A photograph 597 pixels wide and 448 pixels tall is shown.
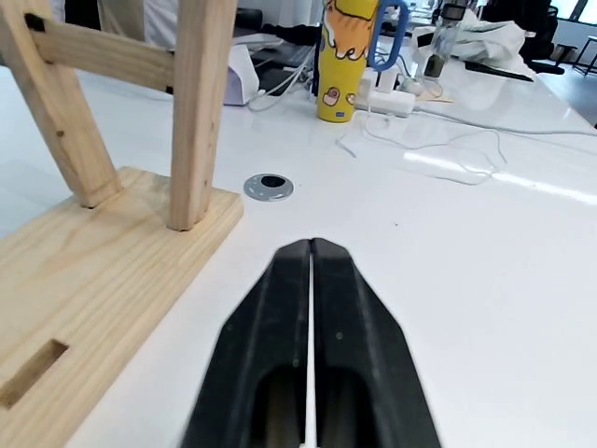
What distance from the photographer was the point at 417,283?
9.32 inches

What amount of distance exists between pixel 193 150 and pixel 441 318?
0.702 ft

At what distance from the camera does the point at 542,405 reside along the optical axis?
170 mm

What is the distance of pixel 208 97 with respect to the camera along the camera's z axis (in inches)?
7.01

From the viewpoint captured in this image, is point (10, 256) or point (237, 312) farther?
point (10, 256)

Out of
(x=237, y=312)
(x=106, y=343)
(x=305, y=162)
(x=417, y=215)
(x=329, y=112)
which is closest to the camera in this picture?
(x=237, y=312)

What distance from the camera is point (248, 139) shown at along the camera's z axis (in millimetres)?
431

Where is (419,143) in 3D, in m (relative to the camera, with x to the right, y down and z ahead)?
(0.196, -0.160, 0.479)

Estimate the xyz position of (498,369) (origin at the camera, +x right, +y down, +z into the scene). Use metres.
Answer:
(0.128, 0.086, 0.186)

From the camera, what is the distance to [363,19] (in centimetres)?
42.5

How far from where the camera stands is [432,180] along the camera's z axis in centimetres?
37.8

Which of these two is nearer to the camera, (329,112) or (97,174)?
(97,174)

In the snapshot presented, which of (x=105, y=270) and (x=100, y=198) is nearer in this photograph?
(x=105, y=270)

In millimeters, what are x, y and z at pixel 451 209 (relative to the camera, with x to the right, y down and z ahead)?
(171, -33, 329)

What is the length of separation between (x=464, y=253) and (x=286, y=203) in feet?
0.602

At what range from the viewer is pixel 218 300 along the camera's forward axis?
0.208 metres

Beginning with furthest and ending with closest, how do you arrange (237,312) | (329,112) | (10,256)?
1. (329,112)
2. (10,256)
3. (237,312)

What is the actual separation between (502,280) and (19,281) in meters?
0.362

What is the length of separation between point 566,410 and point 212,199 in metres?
0.297

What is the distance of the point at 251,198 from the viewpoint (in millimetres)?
311

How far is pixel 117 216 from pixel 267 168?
18.6cm

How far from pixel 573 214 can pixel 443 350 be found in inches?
11.73

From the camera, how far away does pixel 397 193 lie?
0.345 m
